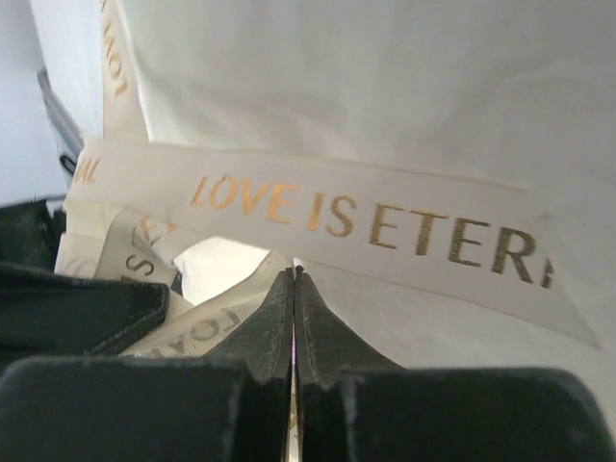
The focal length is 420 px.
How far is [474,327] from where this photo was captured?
0.150 m

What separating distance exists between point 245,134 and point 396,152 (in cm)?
10.1

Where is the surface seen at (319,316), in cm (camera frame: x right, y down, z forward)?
(0.3, 2.0, 9.9)

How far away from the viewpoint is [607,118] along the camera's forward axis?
9.8 cm

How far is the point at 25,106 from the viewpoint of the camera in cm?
64.3

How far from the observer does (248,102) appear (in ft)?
0.689

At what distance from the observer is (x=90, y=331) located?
0.121m

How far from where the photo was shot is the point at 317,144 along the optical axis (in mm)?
180

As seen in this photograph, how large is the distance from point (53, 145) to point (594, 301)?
0.814 metres

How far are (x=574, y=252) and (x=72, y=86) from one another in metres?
0.545

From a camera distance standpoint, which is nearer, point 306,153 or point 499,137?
point 499,137

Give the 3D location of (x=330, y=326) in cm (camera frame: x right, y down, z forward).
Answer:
(0.5, 2.1, 9.3)

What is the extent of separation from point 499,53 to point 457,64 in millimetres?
12

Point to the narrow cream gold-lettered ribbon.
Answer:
(369,217)

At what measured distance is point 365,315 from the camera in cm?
19.2

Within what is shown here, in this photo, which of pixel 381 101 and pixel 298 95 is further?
pixel 298 95

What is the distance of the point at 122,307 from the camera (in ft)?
0.426

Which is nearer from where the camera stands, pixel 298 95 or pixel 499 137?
pixel 499 137
